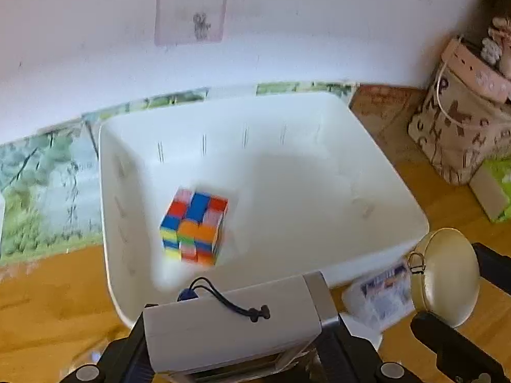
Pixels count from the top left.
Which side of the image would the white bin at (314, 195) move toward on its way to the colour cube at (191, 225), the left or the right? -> left
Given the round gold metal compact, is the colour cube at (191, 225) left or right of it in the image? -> left
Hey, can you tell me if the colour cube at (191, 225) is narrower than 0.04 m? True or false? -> False.
